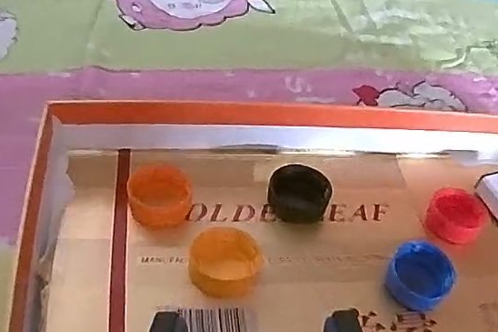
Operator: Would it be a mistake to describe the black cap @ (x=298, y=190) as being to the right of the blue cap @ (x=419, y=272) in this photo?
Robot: yes
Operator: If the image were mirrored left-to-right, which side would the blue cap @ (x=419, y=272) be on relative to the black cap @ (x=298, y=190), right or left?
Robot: left
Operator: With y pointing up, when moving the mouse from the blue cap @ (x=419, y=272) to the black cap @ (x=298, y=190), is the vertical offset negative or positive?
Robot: positive
